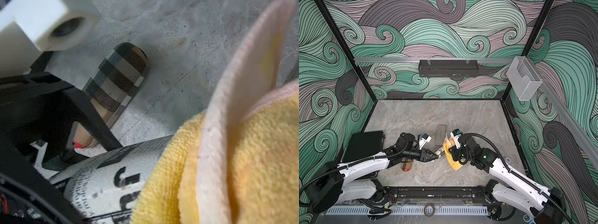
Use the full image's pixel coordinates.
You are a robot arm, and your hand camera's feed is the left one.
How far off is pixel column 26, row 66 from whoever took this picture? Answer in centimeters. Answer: 18.0 centimeters.
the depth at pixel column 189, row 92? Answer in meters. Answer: 0.308 meters.
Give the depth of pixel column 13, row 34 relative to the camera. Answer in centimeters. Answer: 14.2 centimeters.
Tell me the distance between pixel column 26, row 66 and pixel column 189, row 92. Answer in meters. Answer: 0.185 meters.
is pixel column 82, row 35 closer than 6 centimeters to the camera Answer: Nope.
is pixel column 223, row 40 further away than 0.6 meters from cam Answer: Nope.
